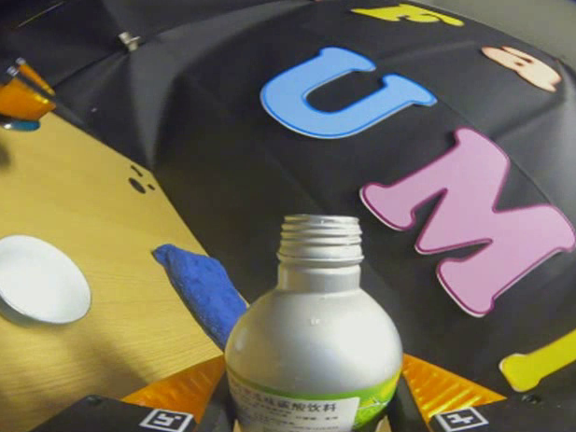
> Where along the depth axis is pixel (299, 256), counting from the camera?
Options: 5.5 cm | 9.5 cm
9.5 cm
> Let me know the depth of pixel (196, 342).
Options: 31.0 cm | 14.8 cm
31.0 cm
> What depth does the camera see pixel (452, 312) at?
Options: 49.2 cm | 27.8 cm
49.2 cm
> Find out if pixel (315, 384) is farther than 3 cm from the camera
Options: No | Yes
Yes
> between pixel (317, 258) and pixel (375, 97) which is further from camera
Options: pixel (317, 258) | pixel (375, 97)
pixel (375, 97)
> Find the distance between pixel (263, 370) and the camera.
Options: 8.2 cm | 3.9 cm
8.2 cm
